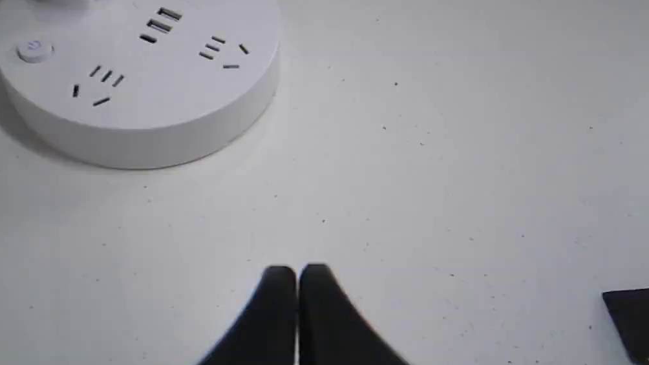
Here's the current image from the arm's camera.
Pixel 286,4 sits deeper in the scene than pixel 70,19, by 7.7 cm.
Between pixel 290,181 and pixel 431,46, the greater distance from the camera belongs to pixel 431,46.
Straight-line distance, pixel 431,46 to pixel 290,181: 13.4 cm.
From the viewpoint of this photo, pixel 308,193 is 29.1 cm away.
